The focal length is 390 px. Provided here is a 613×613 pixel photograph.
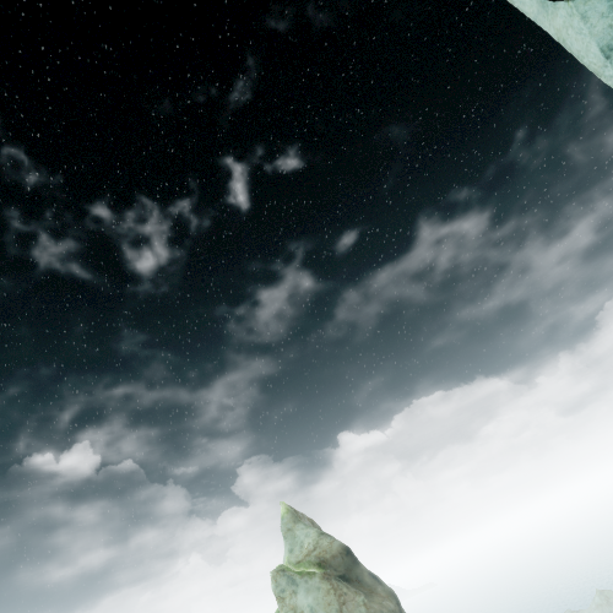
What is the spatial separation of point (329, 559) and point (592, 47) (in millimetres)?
43969

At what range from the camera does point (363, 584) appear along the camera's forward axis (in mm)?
37946

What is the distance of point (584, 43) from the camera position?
7600 mm

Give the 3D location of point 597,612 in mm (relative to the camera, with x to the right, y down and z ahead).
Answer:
(53648, 57466, 72449)

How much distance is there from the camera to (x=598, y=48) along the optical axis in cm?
737

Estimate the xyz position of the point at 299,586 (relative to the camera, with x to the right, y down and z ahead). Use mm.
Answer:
(-900, 28022, 36634)

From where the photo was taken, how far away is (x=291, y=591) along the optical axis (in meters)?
36.5

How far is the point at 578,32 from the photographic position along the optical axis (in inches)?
300

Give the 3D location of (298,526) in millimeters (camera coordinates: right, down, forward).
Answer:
(-1197, 25347, 42680)

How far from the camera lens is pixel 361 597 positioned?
35667 millimetres

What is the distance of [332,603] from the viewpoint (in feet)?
115

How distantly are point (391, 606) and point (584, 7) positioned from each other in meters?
44.5

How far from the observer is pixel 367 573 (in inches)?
1531

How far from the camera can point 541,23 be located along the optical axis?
330 inches
